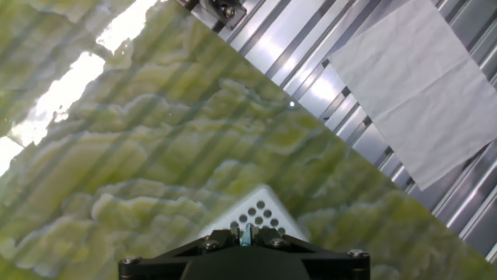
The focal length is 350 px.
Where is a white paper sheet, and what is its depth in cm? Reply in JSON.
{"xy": [411, 75], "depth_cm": 39.9}
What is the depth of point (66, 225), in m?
0.376
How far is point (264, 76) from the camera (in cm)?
39.4
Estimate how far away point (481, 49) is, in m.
0.404
